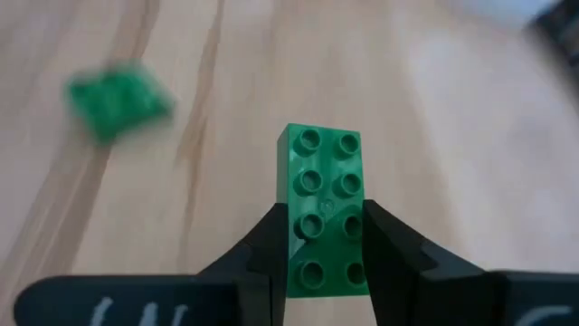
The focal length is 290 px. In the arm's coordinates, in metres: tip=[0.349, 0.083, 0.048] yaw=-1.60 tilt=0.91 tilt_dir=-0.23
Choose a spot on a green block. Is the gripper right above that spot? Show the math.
Green block: at (326, 207)
Spot straight below the gripper: (319, 215)
Offset right in the picture ≈ -0.002 m
Offset up in the picture ≈ -0.001 m
Picture right, in the arm's axes = (cos(yaw), sin(yaw)) = (cos(-1.60), sin(-1.60)) = (-0.029, -1.000)
Picture up, in the arm's axes = (-sin(yaw), cos(yaw)) = (1.000, -0.029)
Move = offset right × picture right + offset up × picture up = -0.002 × (-0.029, -1.000) + (-0.001) × (1.000, -0.029) = (-0.001, 0.002) m
Target = tip + move = (0.349, 0.083) + (-0.001, 0.002) = (0.348, 0.085) m
Distance to move = √((-0.001)² + 0.002²) = 0.002 m
Lined up (within 0.02 m)? 0.002 < 0.02, so yes
